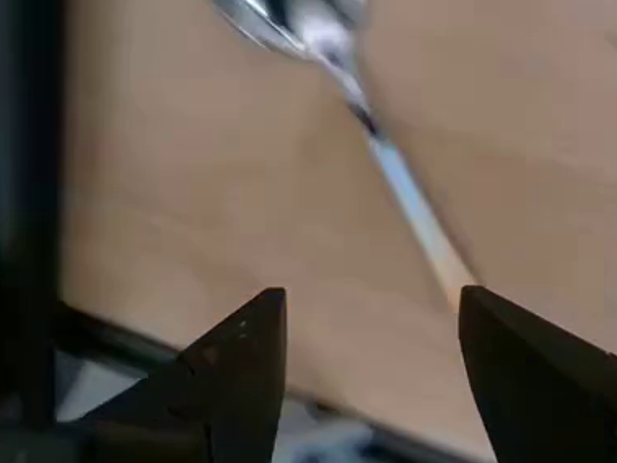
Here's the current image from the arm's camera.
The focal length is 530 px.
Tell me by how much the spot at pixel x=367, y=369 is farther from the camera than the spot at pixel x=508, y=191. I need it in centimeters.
3.2 centimeters
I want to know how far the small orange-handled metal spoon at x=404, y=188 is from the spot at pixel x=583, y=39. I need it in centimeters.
5.0 centimeters
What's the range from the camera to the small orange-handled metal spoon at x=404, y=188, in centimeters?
13.0 centimeters
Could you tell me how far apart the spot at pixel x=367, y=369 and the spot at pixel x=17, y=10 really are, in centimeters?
12.9 centimeters
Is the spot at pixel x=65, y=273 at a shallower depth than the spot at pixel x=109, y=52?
no
